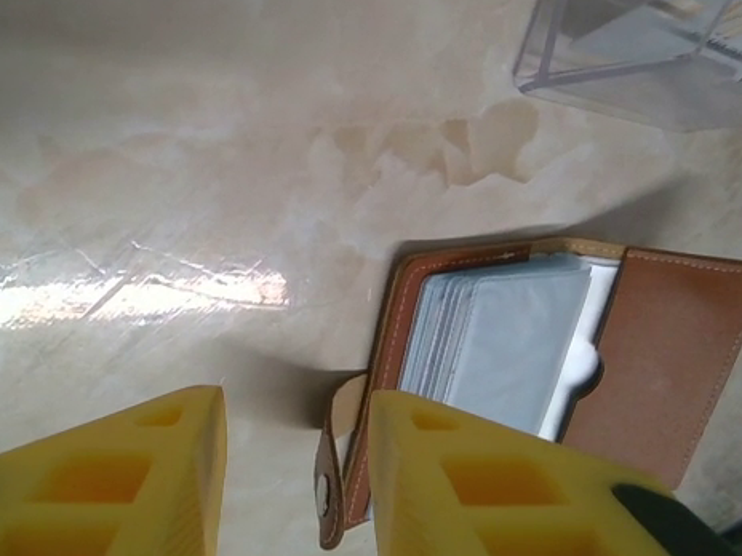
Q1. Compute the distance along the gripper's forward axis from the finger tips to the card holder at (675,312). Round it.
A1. about 5 inches

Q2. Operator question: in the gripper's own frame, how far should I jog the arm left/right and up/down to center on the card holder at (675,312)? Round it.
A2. right: 6 inches; down: 3 inches

